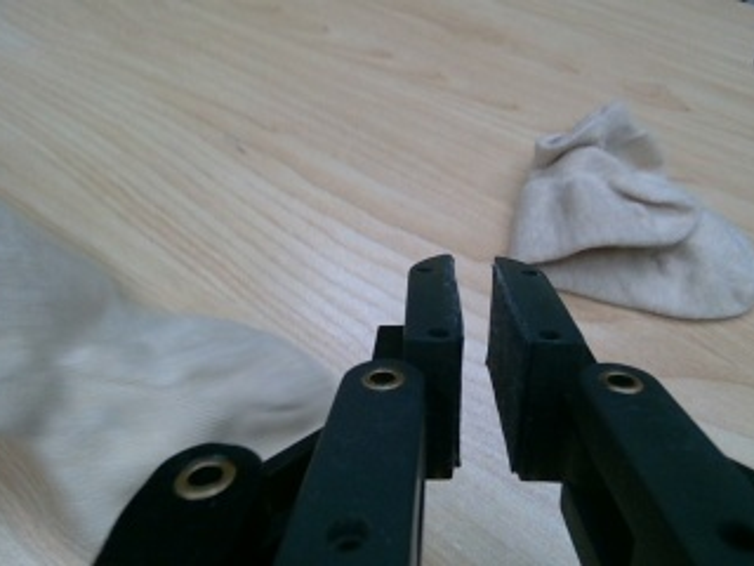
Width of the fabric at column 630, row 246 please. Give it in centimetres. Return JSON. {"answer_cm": 6.4}
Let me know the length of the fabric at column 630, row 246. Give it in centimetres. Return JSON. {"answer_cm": 9.6}
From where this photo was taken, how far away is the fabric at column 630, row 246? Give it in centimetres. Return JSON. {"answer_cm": 19.1}
